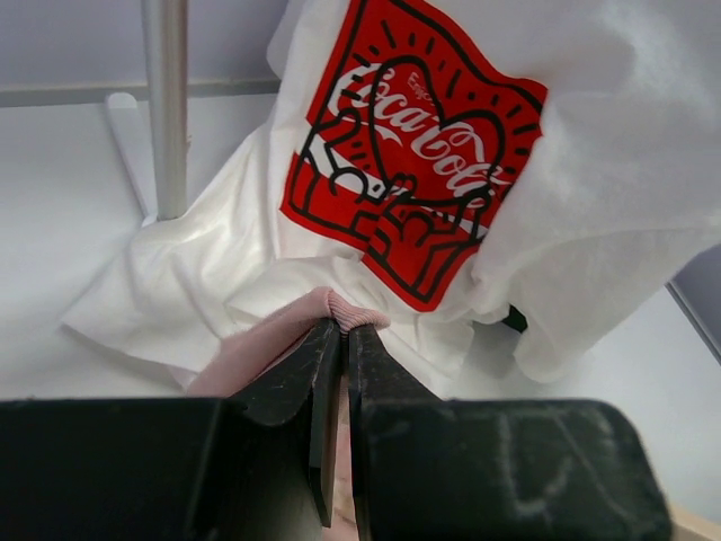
Depth reading at the spot at (311, 40) (cm)? Number only.
41.9
What depth would a depth sensor at the camera report for the spot at (640, 189) (cm)? Number only.
29.3
What's the camera depth reading for the spot at (95, 25) (cm)? Number only.
45.8
Can you tell how far the spot at (453, 358) is from the camera (cm)? Number only.
45.9
Could you estimate how far the spot at (212, 156) is from the camera (cm)? Number only.
49.7
